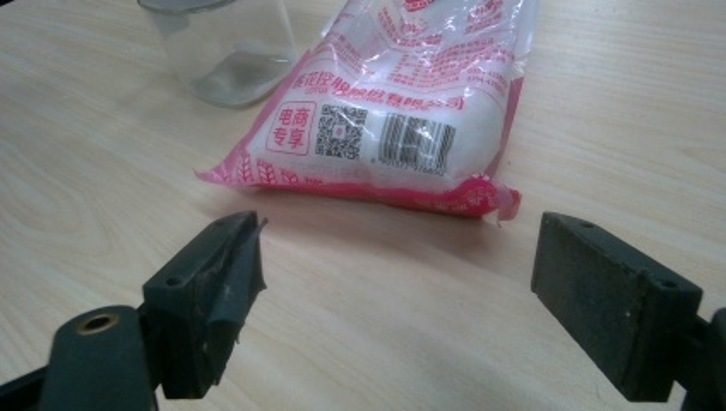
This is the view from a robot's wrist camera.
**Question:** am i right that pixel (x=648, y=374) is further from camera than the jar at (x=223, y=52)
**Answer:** no

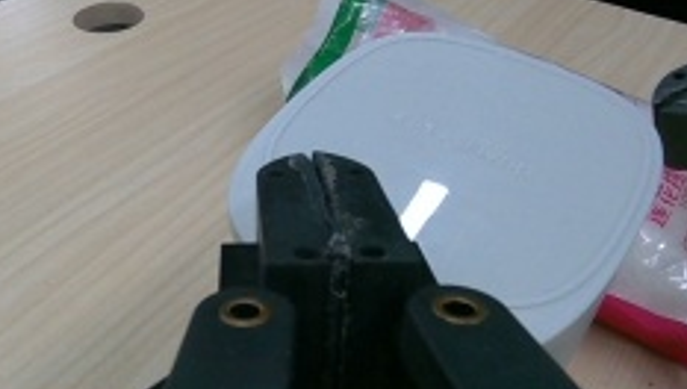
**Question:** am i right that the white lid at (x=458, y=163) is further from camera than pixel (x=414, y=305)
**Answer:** yes

